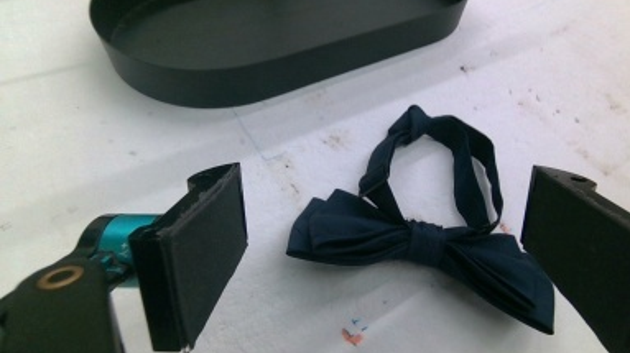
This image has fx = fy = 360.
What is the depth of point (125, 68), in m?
0.214
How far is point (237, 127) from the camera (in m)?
0.221
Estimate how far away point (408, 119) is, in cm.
22.3
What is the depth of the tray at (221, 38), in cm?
26.8
